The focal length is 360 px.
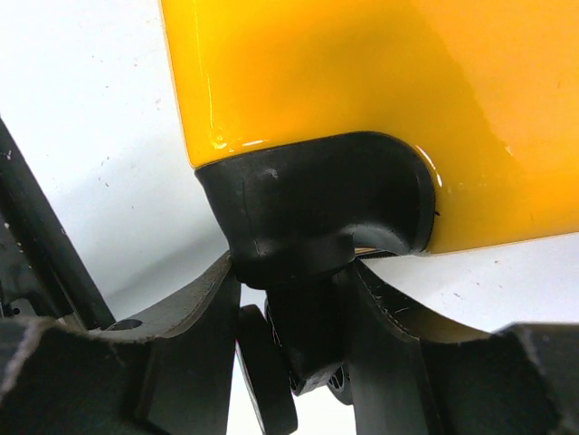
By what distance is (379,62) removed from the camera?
4.47 inches

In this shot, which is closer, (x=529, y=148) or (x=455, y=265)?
(x=529, y=148)

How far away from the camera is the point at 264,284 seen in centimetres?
12.7

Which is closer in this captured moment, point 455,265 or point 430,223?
point 430,223

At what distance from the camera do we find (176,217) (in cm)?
34.1

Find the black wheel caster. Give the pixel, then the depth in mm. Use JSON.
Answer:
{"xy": [312, 335], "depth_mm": 135}

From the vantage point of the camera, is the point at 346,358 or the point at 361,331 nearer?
the point at 361,331

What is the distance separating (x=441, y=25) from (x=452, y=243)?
0.073 metres

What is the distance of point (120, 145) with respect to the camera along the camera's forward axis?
1.119 feet

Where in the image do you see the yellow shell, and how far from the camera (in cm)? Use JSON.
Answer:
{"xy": [362, 72], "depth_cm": 11.4}

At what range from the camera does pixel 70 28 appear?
341 mm

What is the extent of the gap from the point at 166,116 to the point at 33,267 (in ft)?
0.644

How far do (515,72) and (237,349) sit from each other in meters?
0.137

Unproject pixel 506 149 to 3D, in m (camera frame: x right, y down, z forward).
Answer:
(0.072, -0.021, 0.119)

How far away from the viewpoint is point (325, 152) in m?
0.119

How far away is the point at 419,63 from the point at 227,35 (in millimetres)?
60

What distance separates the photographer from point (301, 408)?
33.9 cm

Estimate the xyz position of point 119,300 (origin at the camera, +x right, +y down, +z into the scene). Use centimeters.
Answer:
(-16.6, 8.4, 34.2)

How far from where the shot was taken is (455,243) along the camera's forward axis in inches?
5.14
